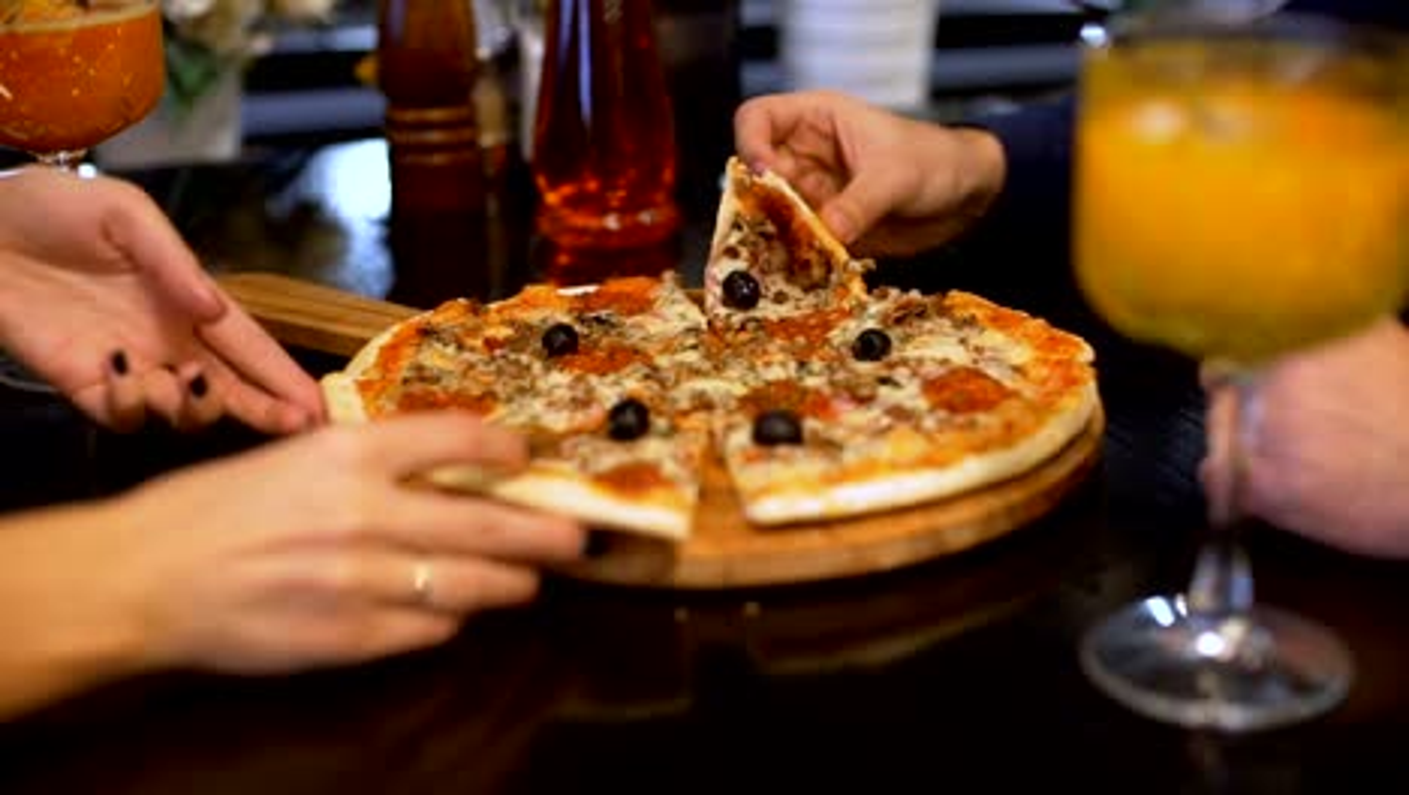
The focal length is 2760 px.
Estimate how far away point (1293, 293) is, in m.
0.916
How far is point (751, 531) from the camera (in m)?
1.054
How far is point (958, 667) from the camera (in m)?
0.994
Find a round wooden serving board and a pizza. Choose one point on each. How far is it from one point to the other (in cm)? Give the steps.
Round wooden serving board: pixel (721, 510), depth: about 107.2 cm
Pizza: pixel (739, 383), depth: about 117.5 cm
Gap across the image: about 5.0 cm
Depth gap = 117.5 - 107.2 = 10.3 cm
Straight-line distance = sqrt(gap across the image^2 + depth gap^2) = sqrt(5.0^2 + 10.3^2) = 11.4 cm
